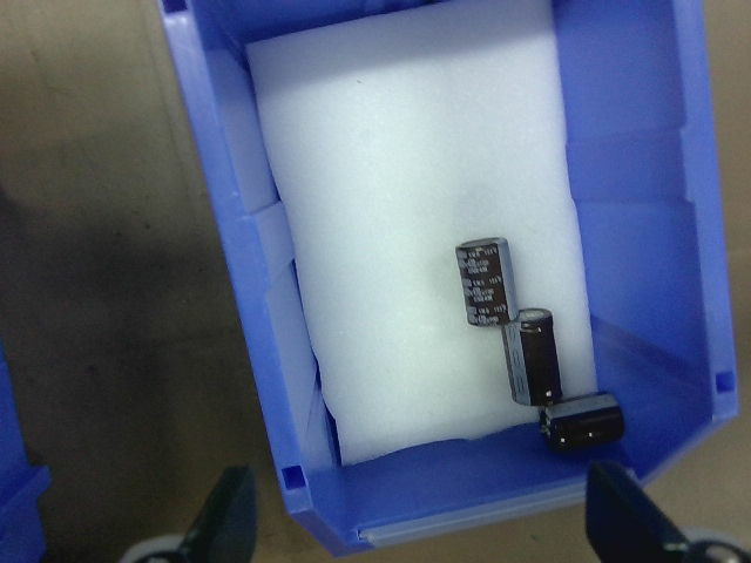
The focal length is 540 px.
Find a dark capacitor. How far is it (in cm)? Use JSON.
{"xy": [484, 258], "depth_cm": 29.9}
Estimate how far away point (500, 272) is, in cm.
30.0
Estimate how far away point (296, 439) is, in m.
0.226
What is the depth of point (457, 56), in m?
0.307
